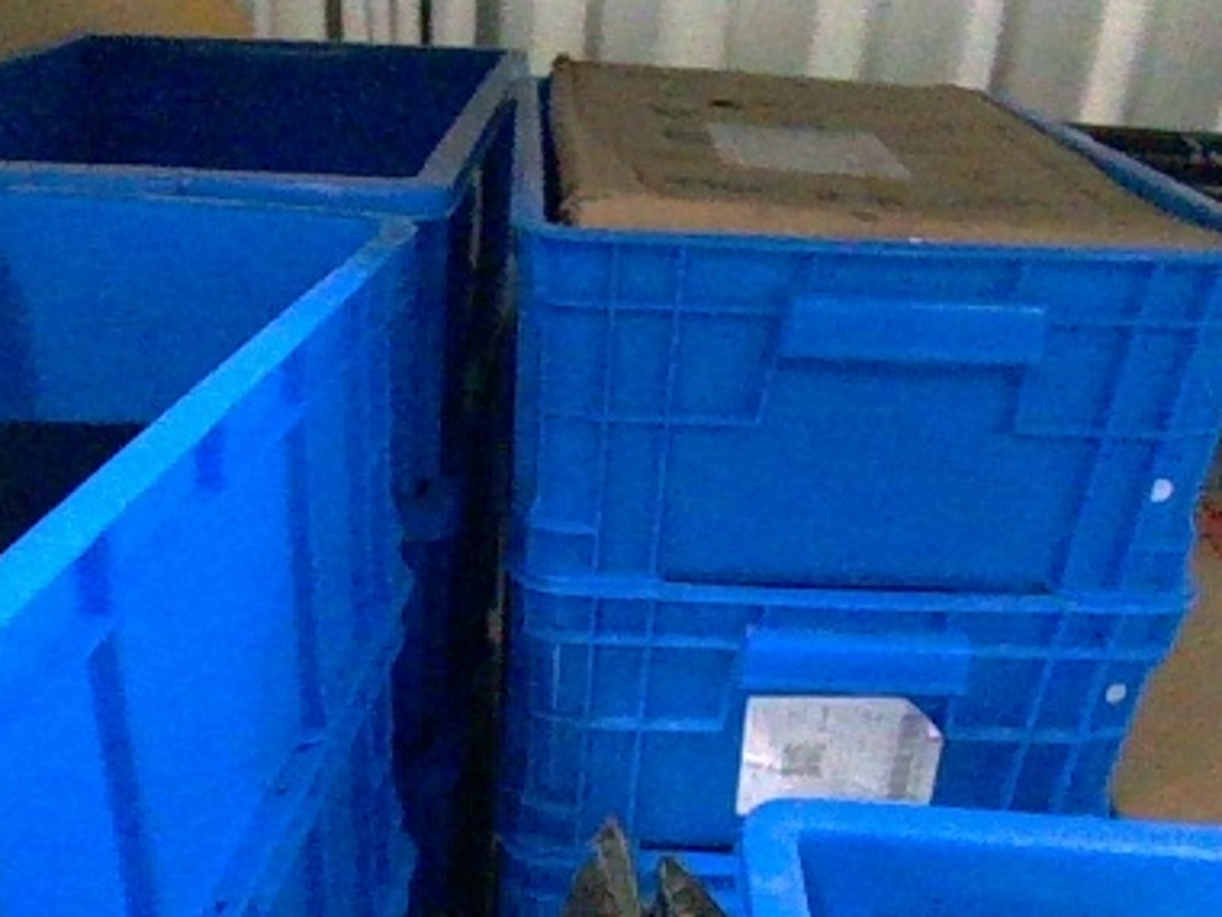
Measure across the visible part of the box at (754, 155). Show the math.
True size ≈ 28.0 cm
Endpoints: (558, 143), (1110, 178)
Size in pixels = √((1110 - 558)² + (178 - 143)²) = 553 px
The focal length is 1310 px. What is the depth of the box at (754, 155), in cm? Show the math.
Depth = focal length × true size / size in pixels = 1310 × 28.0 / 553 = 66.3 cm
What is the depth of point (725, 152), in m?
0.669
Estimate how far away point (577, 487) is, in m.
0.566
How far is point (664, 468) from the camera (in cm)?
55.9
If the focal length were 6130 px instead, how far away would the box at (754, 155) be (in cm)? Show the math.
Depth = focal length × true size / size in pixels = 6130 × 28.0 / 553 = 310.4 cm
